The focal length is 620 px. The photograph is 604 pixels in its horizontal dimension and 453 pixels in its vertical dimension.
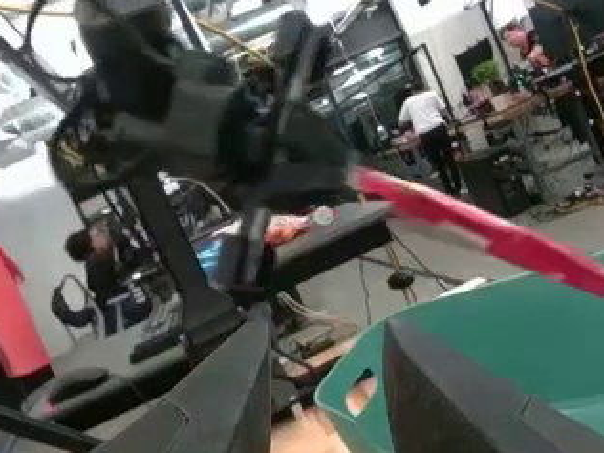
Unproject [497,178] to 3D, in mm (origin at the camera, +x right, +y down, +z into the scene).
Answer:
(1513, -368, 4877)

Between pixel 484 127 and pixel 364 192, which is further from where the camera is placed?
pixel 484 127

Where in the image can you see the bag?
(507, 234)

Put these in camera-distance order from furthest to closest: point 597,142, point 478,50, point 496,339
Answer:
point 478,50, point 597,142, point 496,339

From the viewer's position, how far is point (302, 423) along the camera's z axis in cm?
71.9

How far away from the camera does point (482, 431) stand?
2.65 inches

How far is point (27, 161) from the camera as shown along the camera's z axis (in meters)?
4.381

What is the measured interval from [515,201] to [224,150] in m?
4.756

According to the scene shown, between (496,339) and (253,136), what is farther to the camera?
(496,339)

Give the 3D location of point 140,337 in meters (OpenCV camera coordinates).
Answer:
(-0.321, 0.220, 1.210)

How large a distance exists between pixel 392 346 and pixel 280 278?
101.2cm

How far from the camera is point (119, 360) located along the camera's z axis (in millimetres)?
1170

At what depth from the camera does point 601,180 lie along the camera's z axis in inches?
173.75

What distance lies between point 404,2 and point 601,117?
1.864m

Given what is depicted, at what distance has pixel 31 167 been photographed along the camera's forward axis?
172.76 inches

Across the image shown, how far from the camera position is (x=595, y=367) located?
49.9 centimetres

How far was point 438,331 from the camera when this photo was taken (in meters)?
0.553

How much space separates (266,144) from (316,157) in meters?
0.033
